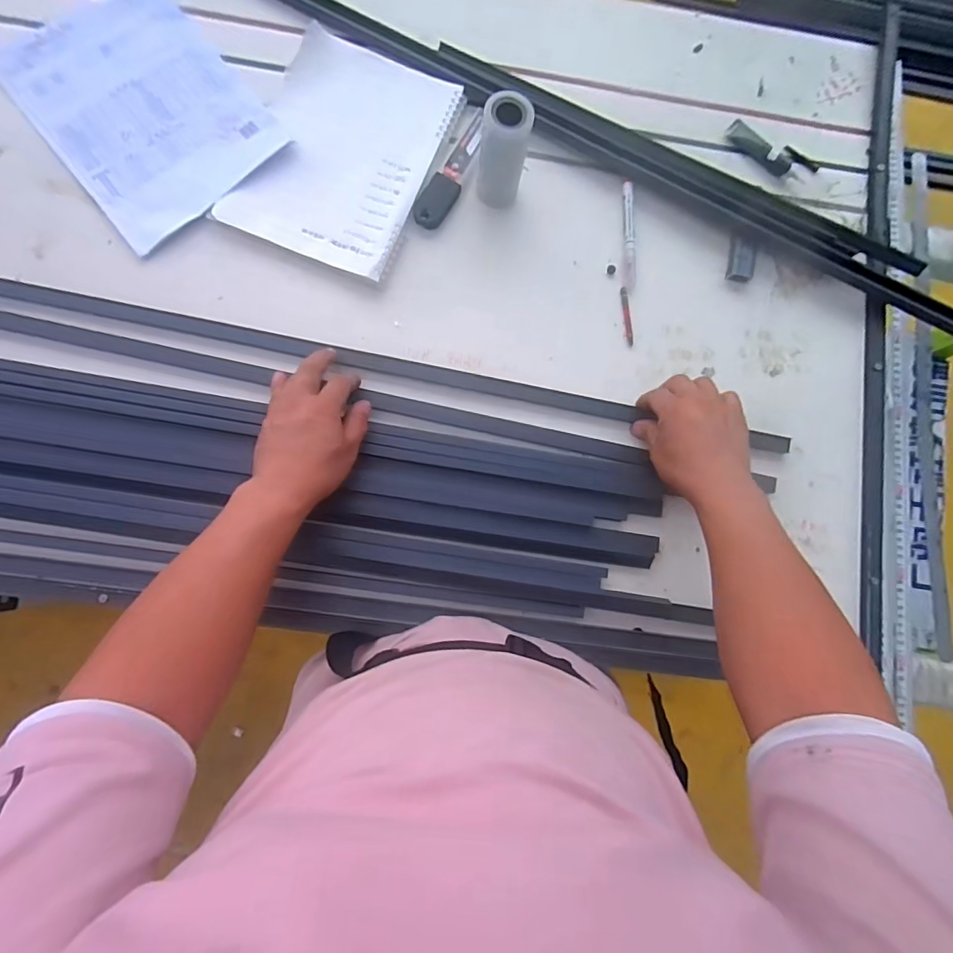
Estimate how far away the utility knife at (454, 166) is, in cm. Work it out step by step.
Edge pixels: (483, 110), (413, 221)
Actual size across the line of sight ≈ 14.8 cm
Apparent size = √((483 - 413)² + (221 - 110)²) = 131 px
Focal length ≈ 500 px
Distance = focal length · actual size / apparent size = 500 · 14.8 / 131 = 56.5 cm
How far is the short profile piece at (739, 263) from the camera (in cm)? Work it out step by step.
Edge pixels: (745, 238), (737, 283)
Actual size across the line of sight ≈ 5.3 cm
Apparent size = √((745 - 737)² + (283 - 238)²) = 46 px
Distance = focal length · actual size / apparent size = 500 · 5.3 / 46 = 57.6 cm
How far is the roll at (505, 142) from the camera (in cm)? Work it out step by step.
Edge pixels: (512, 91), (494, 208)
Actual size across the line of sight ≈ 12.5 cm
Apparent size = √((512 - 494)² + (208 - 91)²) = 118 px
Distance = focal length · actual size / apparent size = 500 · 12.5 / 118 = 53.0 cm
